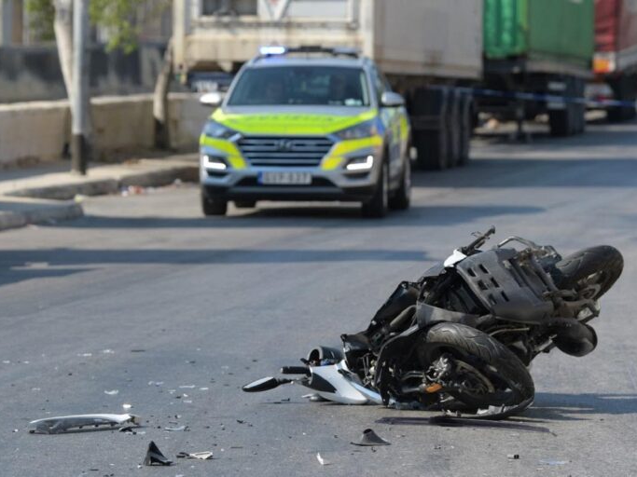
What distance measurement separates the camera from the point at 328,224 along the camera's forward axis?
109 ft

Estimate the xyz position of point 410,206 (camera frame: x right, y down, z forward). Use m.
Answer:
(1.12, -0.39, 37.87)

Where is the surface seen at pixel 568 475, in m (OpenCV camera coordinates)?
(0.93, 0.88, 11.61)

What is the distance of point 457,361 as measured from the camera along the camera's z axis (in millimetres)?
13249

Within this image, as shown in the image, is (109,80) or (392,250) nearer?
(392,250)

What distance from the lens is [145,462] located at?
1192cm

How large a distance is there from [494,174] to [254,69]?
12506 millimetres

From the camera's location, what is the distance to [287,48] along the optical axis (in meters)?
38.7

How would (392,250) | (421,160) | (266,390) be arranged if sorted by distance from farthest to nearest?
(421,160), (392,250), (266,390)

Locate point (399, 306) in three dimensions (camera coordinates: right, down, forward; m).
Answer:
(0.37, 0.31, 14.09)

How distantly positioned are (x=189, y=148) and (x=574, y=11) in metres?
21.3

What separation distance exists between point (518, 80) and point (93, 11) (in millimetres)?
13609

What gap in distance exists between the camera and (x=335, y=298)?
21703 mm

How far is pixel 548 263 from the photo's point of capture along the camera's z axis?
46.4ft

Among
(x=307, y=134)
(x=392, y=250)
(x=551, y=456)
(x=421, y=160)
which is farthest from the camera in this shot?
(x=421, y=160)

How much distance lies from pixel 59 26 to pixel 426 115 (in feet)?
28.2

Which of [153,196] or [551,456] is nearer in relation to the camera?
[551,456]

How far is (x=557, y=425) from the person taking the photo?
530 inches

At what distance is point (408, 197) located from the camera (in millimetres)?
36904

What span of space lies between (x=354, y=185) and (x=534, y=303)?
20.6 meters

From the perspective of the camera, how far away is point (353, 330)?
62.3 ft

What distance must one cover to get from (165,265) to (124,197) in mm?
15092

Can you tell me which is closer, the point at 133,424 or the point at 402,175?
the point at 133,424
